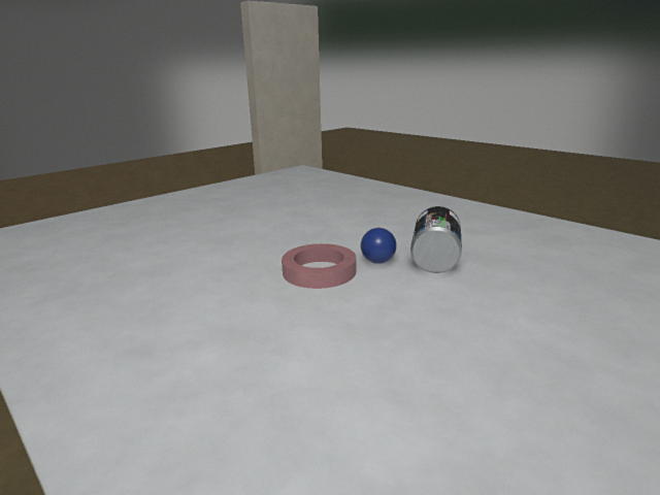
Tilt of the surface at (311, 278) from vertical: 1°
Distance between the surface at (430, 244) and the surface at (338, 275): 14.3 centimeters
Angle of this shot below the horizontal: 22°
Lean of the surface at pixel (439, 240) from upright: 0°
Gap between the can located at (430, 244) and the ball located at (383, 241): 2.3 centimeters
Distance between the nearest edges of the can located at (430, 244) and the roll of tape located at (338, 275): 8.1 centimeters
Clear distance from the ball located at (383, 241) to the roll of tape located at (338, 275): 1.4 centimeters
